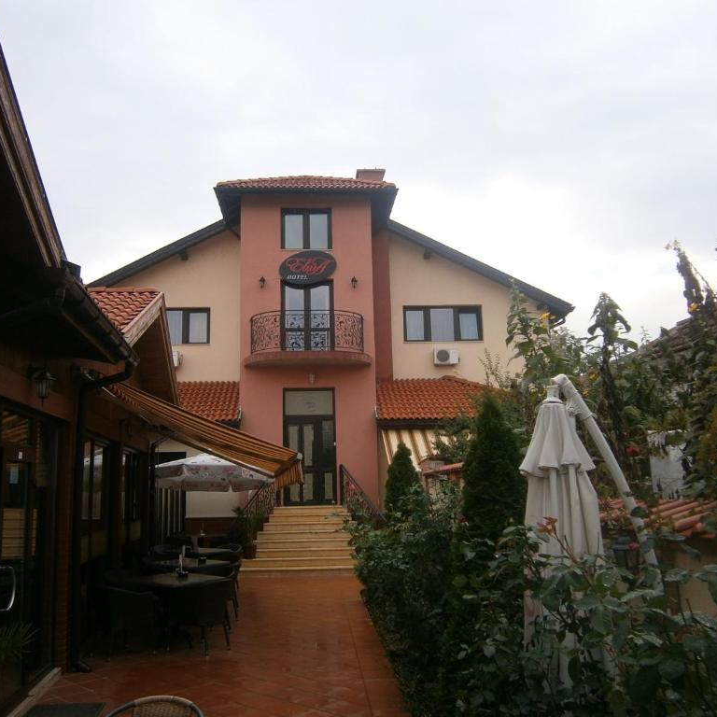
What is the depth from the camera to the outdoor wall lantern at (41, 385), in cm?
641.8
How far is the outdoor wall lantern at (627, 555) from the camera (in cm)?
481.6
